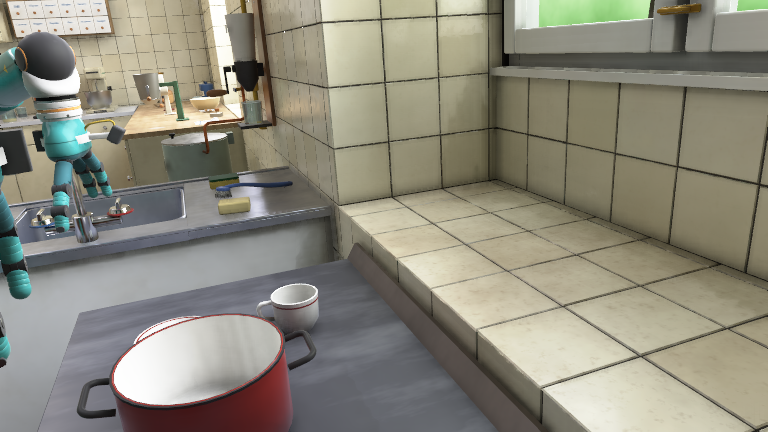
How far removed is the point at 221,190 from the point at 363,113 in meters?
0.534

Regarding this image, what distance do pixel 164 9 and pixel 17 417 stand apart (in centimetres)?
443.4

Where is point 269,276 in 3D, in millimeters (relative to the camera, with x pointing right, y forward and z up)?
(-258, 1208, -136)

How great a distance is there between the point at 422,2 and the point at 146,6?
4381 mm

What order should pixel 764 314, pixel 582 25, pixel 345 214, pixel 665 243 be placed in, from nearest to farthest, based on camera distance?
1. pixel 764 314
2. pixel 665 243
3. pixel 582 25
4. pixel 345 214

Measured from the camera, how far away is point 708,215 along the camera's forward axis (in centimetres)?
93.3

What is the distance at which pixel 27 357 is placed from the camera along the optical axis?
4.315ft

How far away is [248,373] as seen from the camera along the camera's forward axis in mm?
812

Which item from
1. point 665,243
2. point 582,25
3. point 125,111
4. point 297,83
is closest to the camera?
point 665,243

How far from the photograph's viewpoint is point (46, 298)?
4.248ft

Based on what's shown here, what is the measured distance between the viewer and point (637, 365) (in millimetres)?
668

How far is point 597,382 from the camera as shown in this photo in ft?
2.103

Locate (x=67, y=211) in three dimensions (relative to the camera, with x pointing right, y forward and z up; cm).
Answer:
(-44.9, 76.1, 0.6)

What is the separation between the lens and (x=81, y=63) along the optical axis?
479.2 cm

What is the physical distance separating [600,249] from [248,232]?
874 mm

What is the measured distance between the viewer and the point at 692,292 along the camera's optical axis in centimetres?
83.9

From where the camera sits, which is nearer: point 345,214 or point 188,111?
point 345,214

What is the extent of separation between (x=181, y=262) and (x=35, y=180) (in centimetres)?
383.1

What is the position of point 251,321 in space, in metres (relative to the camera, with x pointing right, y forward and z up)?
(-0.192, 0.777, -0.153)

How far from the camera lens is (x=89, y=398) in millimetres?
813

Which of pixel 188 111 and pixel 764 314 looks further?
pixel 188 111

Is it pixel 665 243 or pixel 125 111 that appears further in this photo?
pixel 125 111

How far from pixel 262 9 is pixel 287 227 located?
0.976 meters
